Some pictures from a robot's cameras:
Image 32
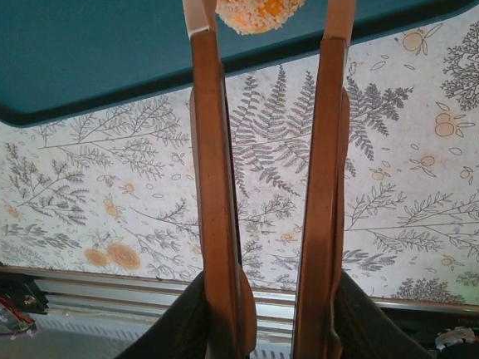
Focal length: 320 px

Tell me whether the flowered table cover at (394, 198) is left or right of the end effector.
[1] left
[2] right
[2]
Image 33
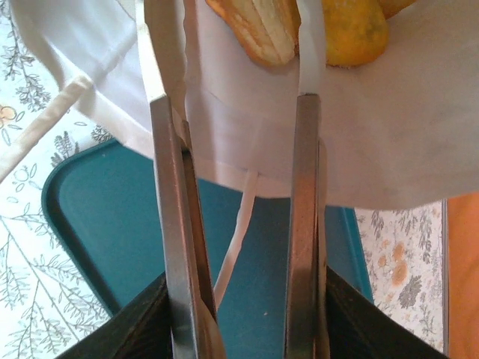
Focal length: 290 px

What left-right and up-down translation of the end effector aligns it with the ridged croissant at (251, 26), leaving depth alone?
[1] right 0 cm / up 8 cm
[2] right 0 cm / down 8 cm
[1]
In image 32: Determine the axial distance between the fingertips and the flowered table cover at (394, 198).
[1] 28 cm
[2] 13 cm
[2]
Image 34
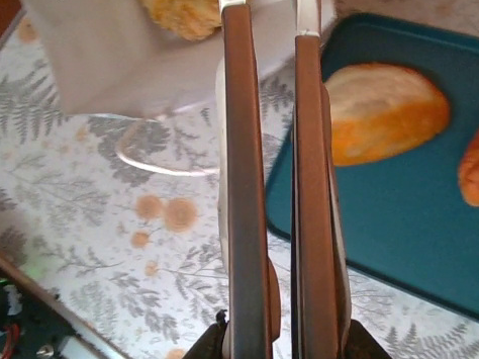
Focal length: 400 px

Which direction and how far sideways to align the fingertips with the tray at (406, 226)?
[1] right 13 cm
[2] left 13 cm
[1]
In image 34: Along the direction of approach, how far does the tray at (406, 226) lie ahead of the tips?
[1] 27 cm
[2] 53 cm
[1]
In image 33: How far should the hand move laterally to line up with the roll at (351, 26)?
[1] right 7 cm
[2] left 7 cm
[1]
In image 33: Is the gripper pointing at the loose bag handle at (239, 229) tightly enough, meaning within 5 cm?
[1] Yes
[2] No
[2]
